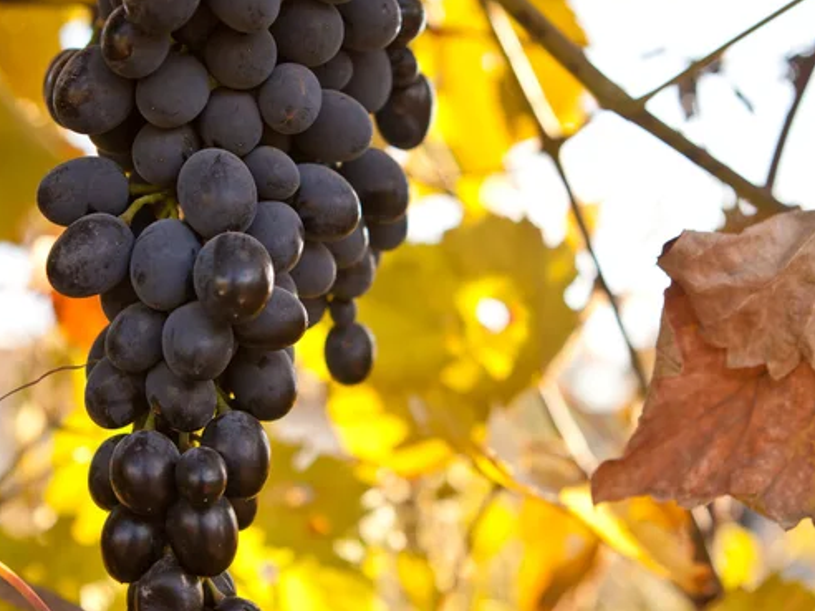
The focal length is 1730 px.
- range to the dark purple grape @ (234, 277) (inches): 14
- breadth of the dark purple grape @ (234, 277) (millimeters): 18
